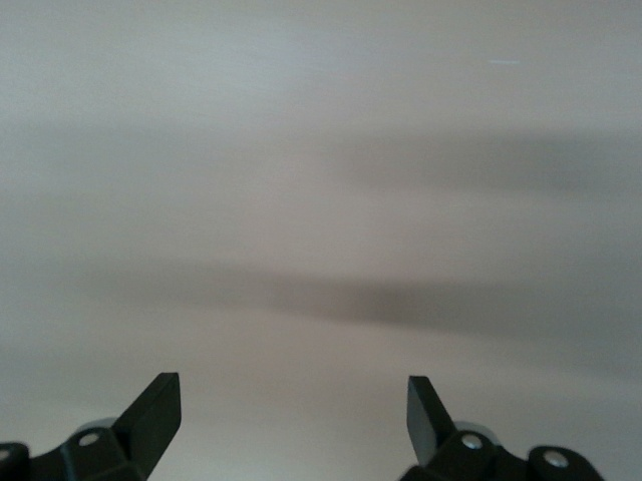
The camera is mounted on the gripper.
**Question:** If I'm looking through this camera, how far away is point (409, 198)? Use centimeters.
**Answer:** 23.4 cm

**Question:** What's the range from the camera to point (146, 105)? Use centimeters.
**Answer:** 24.3 cm

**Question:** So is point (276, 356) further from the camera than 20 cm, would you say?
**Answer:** Yes

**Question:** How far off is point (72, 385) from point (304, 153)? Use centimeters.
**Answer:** 28.8 cm

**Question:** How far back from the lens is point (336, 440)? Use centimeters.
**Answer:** 30.3 cm

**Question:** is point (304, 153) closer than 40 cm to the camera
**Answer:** Yes

